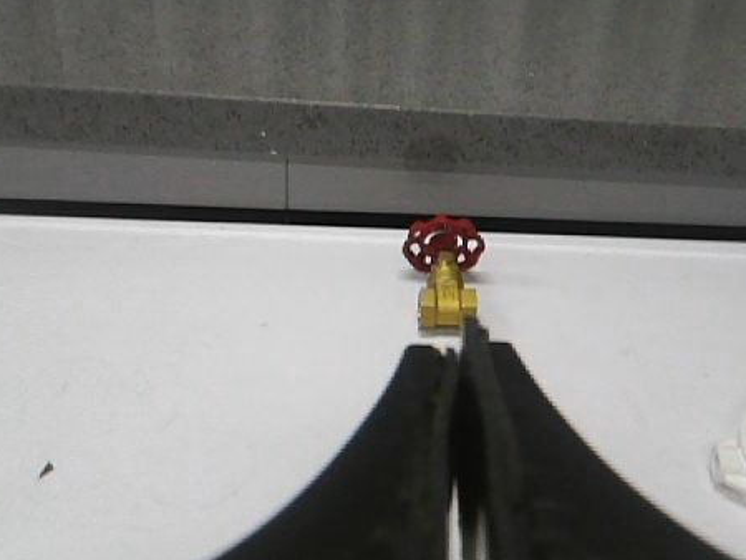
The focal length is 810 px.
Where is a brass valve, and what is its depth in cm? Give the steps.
Position in the image: (445, 246)
Endpoints: (441, 216), (448, 326)
Apparent size = √((448 - 441)² + (326 - 216)²) = 110 px
True size ≈ 7.1 cm
Depth = focal length × true size / apparent size = 810 × 7.1 / 110 = 52.3 cm
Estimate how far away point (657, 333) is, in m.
0.500
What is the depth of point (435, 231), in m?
0.512
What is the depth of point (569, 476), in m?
0.081
